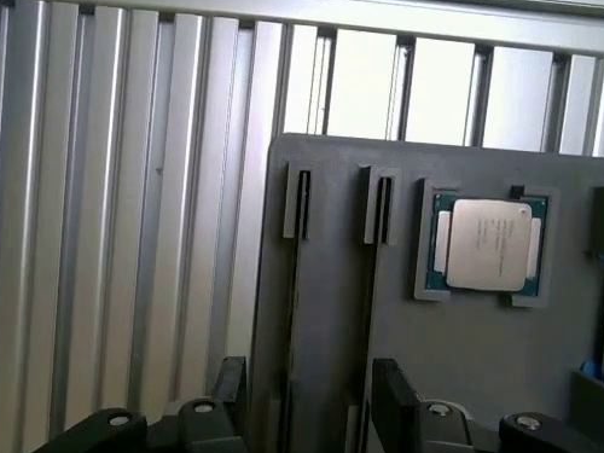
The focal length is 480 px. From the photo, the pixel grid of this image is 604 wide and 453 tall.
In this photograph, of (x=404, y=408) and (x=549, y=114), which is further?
(x=549, y=114)

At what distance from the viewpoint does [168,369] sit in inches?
9.50

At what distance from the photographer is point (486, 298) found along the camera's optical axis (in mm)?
242

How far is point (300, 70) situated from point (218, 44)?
4.3 centimetres

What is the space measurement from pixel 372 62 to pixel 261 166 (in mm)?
76

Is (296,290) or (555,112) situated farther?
(555,112)

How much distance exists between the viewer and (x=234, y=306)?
242mm

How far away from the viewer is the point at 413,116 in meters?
0.244

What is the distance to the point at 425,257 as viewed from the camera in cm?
23.0

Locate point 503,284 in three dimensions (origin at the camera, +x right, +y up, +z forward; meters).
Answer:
(0.094, -0.027, 0.229)

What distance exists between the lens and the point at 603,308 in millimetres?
246

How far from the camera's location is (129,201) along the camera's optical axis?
0.237 metres

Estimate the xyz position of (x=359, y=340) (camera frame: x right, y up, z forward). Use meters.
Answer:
(0.028, -0.057, 0.239)

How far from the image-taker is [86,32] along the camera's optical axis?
23.4cm

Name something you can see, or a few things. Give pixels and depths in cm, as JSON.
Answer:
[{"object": "processor chip", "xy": [485, 245], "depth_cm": 22.7}]

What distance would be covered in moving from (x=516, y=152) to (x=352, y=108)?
84mm

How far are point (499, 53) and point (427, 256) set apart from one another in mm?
110

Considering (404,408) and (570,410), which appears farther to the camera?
(570,410)
